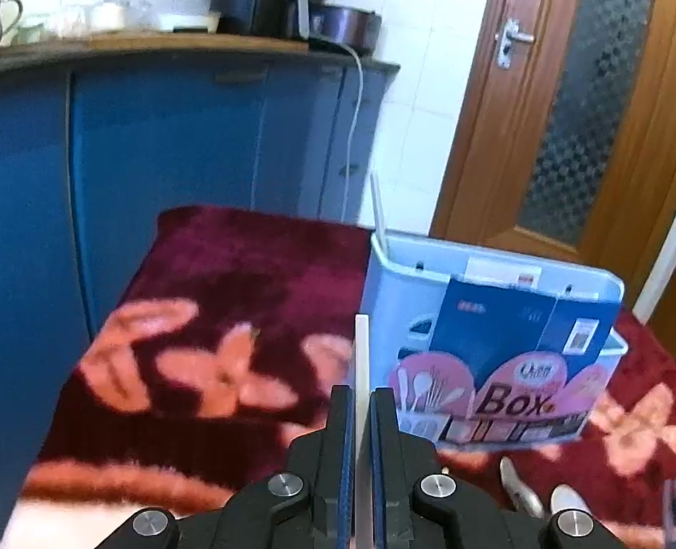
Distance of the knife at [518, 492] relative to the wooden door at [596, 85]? 143.7cm.
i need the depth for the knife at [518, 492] 23.0cm.
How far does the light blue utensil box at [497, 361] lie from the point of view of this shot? 23.4cm.
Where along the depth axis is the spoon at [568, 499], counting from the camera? 21.9cm.
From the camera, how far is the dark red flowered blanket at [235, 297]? 37.6cm.
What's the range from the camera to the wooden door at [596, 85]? 118.0cm.
